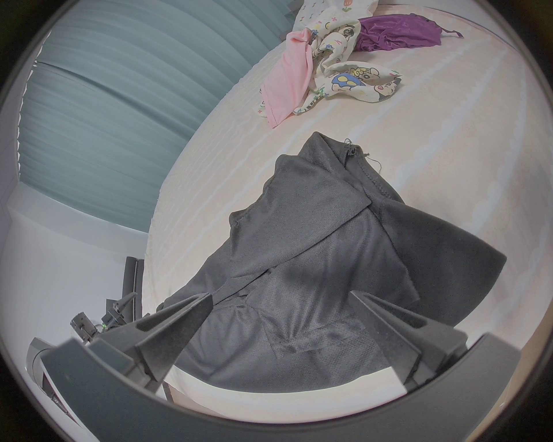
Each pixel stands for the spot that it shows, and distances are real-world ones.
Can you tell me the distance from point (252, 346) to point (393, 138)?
277mm

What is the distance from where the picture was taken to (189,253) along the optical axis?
12.72 inches

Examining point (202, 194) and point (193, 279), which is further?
point (202, 194)

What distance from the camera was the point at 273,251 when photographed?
5.96 inches

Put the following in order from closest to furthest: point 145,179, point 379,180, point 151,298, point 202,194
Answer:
point 379,180 → point 202,194 → point 151,298 → point 145,179

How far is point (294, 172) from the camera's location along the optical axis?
0.535ft

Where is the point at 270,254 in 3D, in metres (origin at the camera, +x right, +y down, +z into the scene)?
(-0.005, 0.035, 0.152)

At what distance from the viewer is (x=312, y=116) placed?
203mm

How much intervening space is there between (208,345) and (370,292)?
0.802 ft

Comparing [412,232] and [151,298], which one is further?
[151,298]

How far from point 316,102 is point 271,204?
19.7cm

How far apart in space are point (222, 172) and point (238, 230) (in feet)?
0.678

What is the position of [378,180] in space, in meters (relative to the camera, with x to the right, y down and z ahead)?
(0.097, -0.038, 0.121)

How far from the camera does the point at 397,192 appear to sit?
0.362 ft

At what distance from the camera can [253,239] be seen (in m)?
0.173

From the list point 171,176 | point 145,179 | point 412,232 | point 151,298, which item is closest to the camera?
point 412,232

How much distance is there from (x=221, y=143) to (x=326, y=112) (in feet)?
1.132

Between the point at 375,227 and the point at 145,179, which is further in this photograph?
the point at 145,179

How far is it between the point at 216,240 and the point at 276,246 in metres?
0.154

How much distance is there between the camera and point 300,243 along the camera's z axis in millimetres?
135

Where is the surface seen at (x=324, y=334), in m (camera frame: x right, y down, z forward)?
(0.040, 0.095, 0.103)

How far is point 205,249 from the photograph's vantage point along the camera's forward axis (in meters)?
0.278

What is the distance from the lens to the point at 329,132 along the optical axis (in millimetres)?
174
